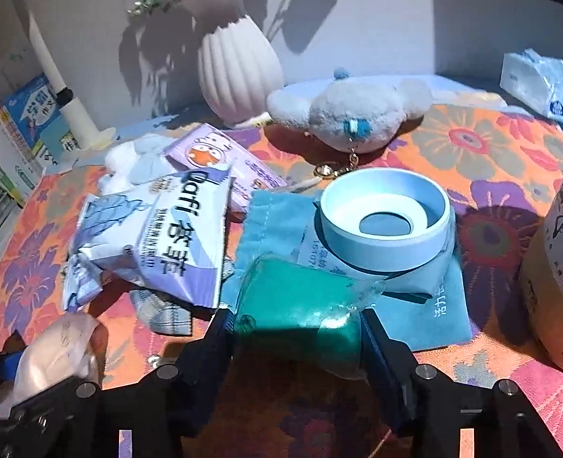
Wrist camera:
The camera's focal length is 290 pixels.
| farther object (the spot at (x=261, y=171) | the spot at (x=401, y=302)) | spot at (x=261, y=171) |
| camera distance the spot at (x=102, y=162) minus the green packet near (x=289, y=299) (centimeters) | 25.5 |
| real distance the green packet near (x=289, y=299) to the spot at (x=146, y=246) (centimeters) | 7.1 |
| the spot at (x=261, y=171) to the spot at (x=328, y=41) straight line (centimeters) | 27.0 |
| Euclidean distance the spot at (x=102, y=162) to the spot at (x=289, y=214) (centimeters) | 34.4 |
